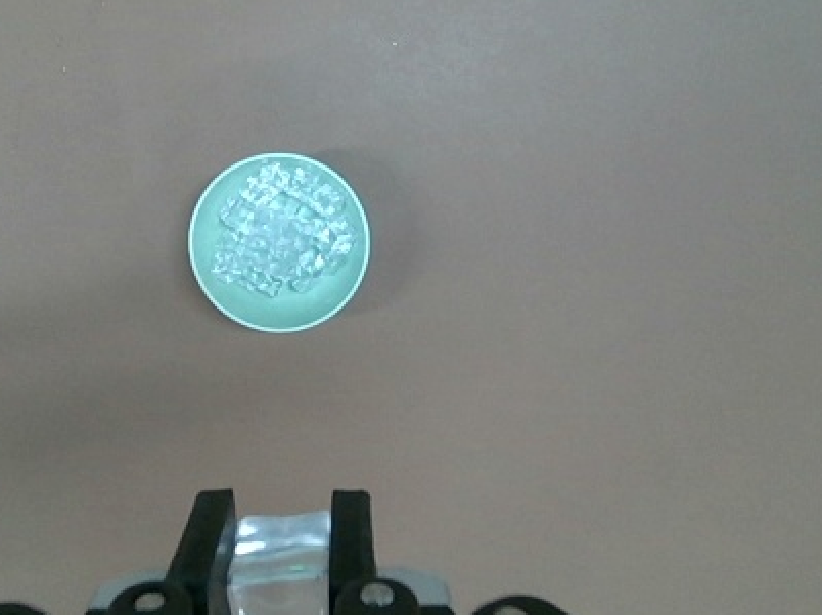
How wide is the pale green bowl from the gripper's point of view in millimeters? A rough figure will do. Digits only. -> 138
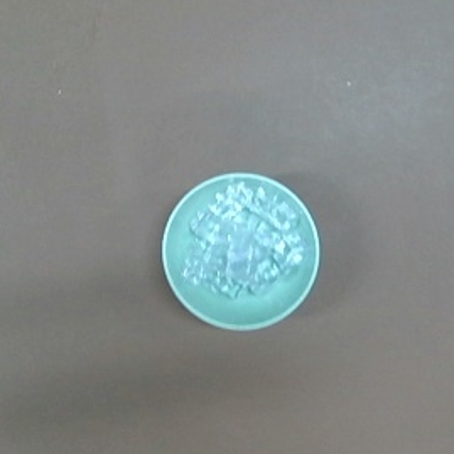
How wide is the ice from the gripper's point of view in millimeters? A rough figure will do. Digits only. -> 106
